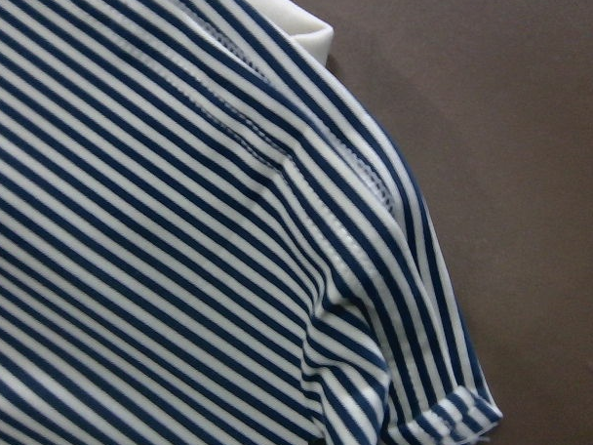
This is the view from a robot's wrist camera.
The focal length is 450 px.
How far is the spot at 62,95 located from the spot at 522,408? Give it in meters. Number only. -> 0.192
Estimate the real-world distance between the spot at 220,310 and the spot at 312,141. Give it in meters. Number only. -> 0.064
What's the range from the camera to the spot at 552,407? Give it in meters. Number only. -> 0.154
I'd like the distance from the camera to the spot at 431,211. Give it in meters. Number only. -> 0.157
What distance is the spot at 312,141 from the camera at? Give it in meters. Number only. -> 0.145
What is the Euclidean distance between the spot at 552,407 and the spot at 431,211? Give it in meters. Number only. -> 0.079
what is distance of the spot at 522,408 to the camera
Give it in meters. Number only. -> 0.154
